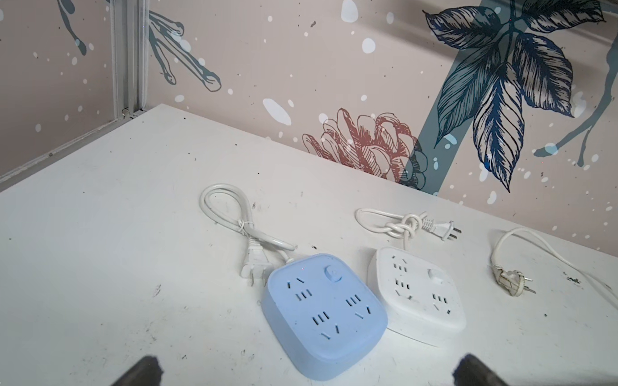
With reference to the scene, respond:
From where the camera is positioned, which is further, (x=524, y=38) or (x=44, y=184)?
(x=524, y=38)

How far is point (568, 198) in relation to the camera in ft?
2.082

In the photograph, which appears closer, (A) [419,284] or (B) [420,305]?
(B) [420,305]

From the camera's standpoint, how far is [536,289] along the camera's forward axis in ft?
1.475

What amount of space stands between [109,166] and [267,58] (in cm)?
31.3

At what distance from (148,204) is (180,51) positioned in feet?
1.070

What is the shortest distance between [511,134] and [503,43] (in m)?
0.160

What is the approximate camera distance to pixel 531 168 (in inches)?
24.12

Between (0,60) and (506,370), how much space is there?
63.4 cm

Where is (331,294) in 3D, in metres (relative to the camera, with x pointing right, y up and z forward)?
(0.021, -0.088, 0.278)

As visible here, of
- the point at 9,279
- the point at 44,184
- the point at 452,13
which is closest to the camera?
the point at 9,279

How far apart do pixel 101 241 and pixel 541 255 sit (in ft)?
2.202

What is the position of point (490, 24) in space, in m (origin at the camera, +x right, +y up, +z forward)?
(0.301, 0.262, 0.508)

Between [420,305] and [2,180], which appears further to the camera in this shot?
[2,180]

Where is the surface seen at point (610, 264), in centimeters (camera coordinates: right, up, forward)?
(59.8, -13.3, 60.3)

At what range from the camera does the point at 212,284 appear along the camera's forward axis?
0.931 feet

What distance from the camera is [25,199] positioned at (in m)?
0.296

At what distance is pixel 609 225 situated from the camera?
2.146ft

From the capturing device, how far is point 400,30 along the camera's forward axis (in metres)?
0.518

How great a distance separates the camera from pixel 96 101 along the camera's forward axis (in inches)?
20.00

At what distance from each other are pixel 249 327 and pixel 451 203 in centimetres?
48.9

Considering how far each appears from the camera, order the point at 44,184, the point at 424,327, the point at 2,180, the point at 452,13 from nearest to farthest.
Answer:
1. the point at 424,327
2. the point at 44,184
3. the point at 2,180
4. the point at 452,13

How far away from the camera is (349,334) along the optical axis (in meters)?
0.249
